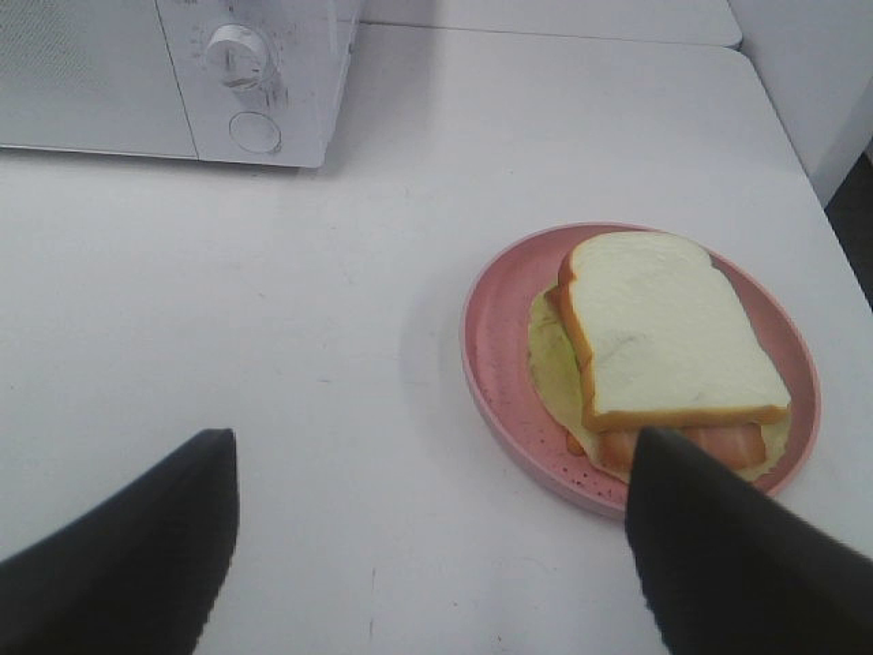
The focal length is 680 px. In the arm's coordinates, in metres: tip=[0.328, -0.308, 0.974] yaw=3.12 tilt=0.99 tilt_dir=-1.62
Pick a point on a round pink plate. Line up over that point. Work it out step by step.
Round pink plate: pixel (497, 356)
Spot straight below the gripper: below the picture
Gap right in the picture ≈ 0.054 m
Gap up in the picture ≈ 0.176 m
Picture right, in the arm's axes = (cos(yaw), sin(yaw)) = (cos(3.12), sin(3.12)) = (-1.000, 0.022)
Picture up, in the arm's axes = (-sin(yaw), cos(yaw)) = (-0.022, -1.000)
Move = gap right × picture right + gap up × picture up = 0.054 × (-1.000, 0.022) + 0.176 × (-0.022, -1.000) = (-0.058, -0.175) m
New position = tip + move = (0.328, -0.308) + (-0.058, -0.175) = (0.270, -0.483) m
Length of the move = √((-0.058)² + (-0.175)²) = 0.184 m
Lined up before moving (within 0.02 m)? 0.184 ≥ 0.02, so no
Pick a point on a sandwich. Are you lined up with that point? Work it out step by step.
Sandwich: pixel (660, 343)
Spot straight below the gripper: below the picture
Gap right in the picture ≈ 0.140 m
Gap up in the picture ≈ 0.161 m
Picture right, in the arm's axes = (cos(yaw), sin(yaw)) = (cos(3.12), sin(3.12)) = (-1.000, 0.022)
Picture up, in the arm's axes = (-sin(yaw), cos(yaw)) = (-0.022, -1.000)
Move = gap right × picture right + gap up × picture up = 0.140 × (-1.000, 0.022) + 0.161 × (-0.022, -1.000) = (-0.144, -0.158) m
New position = tip + move = (0.328, -0.308) + (-0.144, -0.158) = (0.184, -0.466) m
Length of the move = √((-0.144)² + (-0.158)²) = 0.214 m
Lined up (within 0.02 m)? 0.214 ≥ 0.02, so no
